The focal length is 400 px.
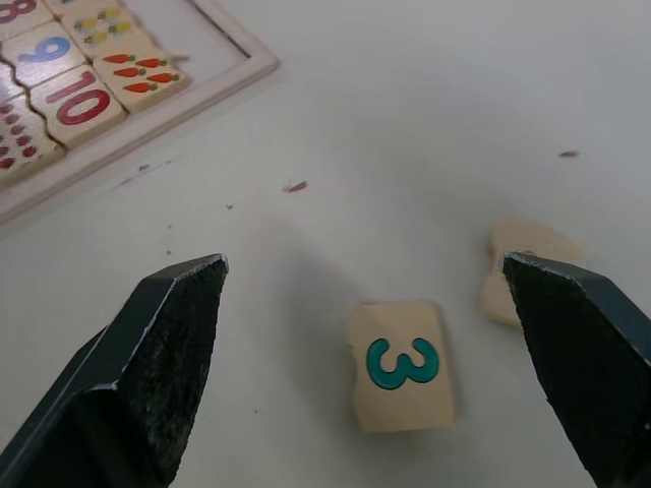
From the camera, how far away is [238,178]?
15.2 cm

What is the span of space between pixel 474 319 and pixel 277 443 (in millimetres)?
70

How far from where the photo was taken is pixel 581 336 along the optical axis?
71mm

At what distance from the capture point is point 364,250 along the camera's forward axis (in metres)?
0.138

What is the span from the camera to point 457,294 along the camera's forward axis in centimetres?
13.0

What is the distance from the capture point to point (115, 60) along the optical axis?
0.175 metres

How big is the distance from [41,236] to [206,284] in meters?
0.095

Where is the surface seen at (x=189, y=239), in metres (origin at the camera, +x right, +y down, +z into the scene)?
(-0.048, -0.001, 0.141)

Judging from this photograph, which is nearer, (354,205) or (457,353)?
(457,353)

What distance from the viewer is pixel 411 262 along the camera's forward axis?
13.5 cm

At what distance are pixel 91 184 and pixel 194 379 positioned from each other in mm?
111

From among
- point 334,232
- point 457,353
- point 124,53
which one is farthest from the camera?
point 124,53

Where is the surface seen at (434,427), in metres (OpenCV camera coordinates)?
(0.030, 0.052, 0.111)

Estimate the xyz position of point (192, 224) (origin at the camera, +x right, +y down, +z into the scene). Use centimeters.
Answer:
(-4.8, -0.7, 14.4)

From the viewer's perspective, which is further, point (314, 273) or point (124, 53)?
point (124, 53)

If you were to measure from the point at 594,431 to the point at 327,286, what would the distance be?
0.266 feet

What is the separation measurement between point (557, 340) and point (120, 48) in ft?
0.665

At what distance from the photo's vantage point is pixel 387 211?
14.4 cm

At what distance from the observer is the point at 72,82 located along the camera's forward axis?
6.65 inches

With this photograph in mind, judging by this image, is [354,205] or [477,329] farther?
[354,205]

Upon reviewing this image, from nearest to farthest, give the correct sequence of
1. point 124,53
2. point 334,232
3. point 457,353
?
point 457,353, point 334,232, point 124,53

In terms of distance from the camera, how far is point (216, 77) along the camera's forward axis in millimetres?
174

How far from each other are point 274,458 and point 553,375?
73 millimetres
